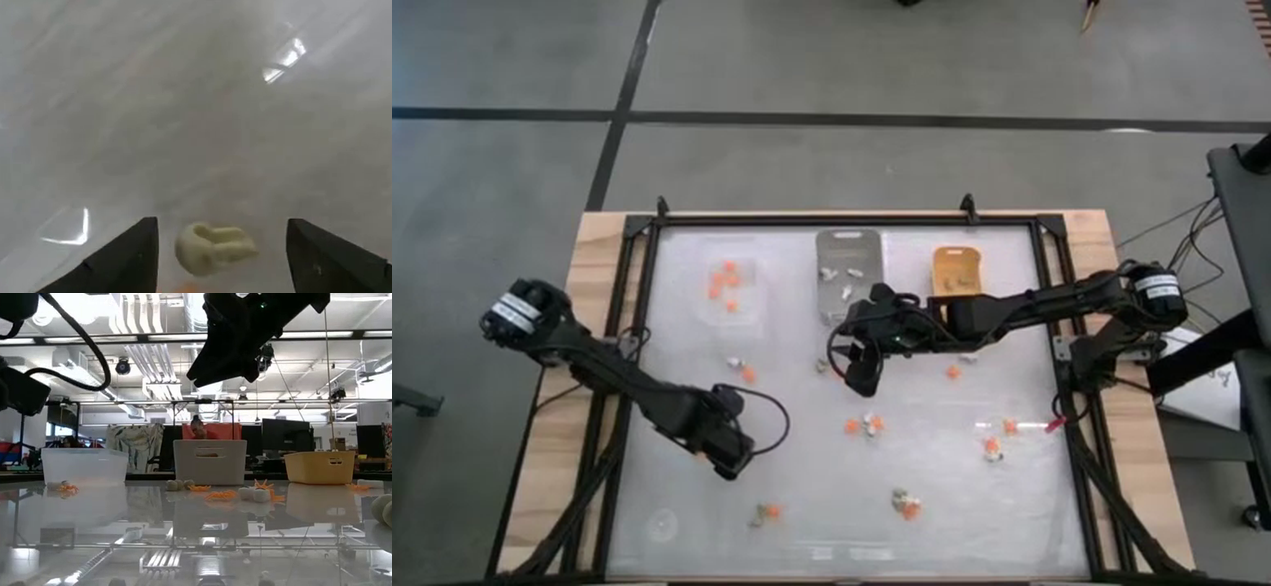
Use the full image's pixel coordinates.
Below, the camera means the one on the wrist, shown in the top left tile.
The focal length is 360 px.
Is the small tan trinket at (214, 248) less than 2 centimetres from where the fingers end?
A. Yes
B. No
A
